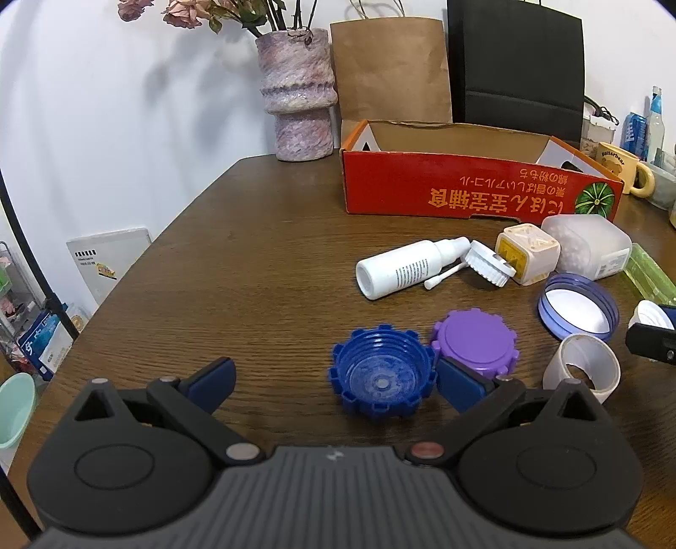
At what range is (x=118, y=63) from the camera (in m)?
0.48

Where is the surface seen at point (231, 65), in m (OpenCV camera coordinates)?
(-0.220, -0.454, 0.518)

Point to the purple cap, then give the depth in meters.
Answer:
[472, 340], 0.162 meters

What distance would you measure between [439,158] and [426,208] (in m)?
0.06

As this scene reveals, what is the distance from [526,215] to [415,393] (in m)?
0.26

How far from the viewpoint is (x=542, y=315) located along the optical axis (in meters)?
0.18

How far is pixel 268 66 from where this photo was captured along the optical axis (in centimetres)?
42.4

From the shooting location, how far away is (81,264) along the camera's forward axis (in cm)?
86.5

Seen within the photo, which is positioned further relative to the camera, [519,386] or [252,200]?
[252,200]

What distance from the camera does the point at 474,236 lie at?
286mm

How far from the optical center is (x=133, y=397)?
80mm

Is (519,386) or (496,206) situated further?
(496,206)

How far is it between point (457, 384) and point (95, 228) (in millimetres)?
1077

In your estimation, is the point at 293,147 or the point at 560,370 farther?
the point at 293,147

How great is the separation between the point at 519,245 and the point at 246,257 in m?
0.24

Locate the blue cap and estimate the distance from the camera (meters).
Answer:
[382,376], 0.152 meters

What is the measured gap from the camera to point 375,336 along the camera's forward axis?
0.16m

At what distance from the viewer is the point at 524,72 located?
0.38m

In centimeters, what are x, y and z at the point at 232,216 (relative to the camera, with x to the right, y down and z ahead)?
(-12.8, -8.1, 36.7)
